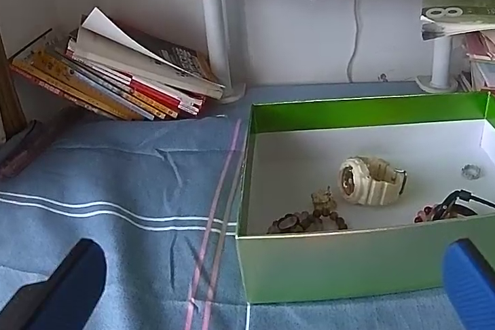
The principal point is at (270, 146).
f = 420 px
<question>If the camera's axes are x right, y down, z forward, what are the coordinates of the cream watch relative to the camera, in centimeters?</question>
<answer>[8.7, 5.2, 36.9]</answer>
